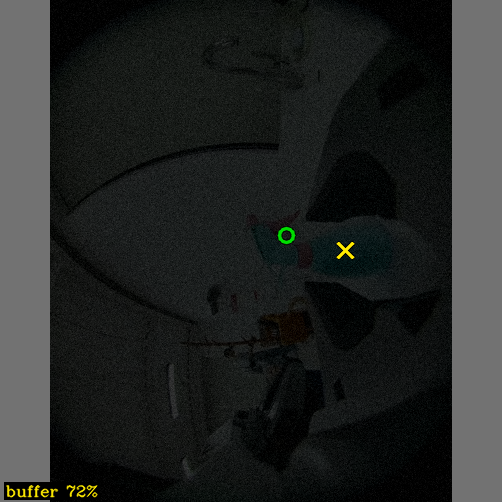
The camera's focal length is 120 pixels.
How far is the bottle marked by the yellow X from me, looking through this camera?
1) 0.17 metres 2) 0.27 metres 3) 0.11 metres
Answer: 3
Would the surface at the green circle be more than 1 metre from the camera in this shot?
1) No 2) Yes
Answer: 1
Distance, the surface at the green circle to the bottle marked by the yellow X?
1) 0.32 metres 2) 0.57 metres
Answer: 2
